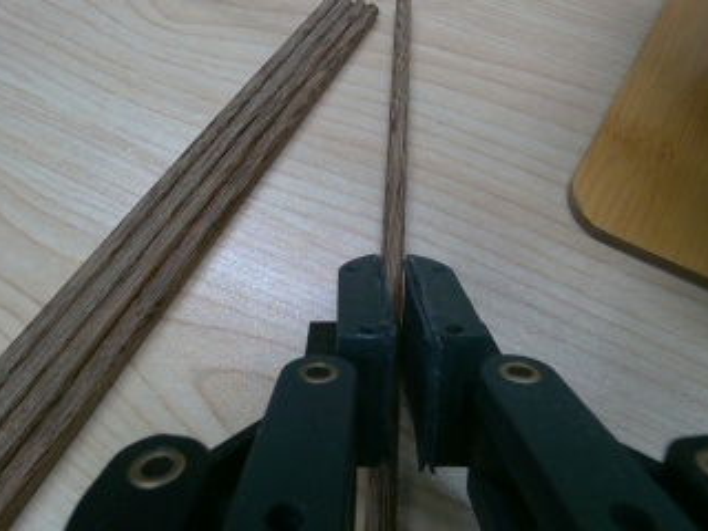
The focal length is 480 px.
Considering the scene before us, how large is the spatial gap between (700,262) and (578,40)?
0.261 ft

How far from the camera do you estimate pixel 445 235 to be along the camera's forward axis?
0.124m

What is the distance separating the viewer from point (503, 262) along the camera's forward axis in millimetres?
120

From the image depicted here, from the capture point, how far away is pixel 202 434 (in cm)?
10.7

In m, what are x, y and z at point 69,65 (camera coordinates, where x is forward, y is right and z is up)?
(0.156, -0.093, 0.066)

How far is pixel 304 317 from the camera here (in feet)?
0.384

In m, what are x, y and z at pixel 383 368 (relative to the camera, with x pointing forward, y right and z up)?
(0.077, 0.005, -0.017)

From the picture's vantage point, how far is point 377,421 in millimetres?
78

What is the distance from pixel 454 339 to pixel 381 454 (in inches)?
0.91

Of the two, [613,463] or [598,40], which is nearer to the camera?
[613,463]

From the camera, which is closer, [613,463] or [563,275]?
[613,463]

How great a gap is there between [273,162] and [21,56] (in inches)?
3.95

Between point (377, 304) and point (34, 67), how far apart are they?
0.150 meters

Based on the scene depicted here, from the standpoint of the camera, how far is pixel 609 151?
129 millimetres

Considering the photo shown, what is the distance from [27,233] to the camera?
0.427ft

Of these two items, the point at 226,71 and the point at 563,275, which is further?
the point at 226,71

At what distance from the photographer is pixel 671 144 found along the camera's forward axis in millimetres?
128

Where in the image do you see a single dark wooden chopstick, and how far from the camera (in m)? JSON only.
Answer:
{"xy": [397, 133], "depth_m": 0.137}

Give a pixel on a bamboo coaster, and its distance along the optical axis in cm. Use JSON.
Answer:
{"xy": [682, 186], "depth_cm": 12.3}
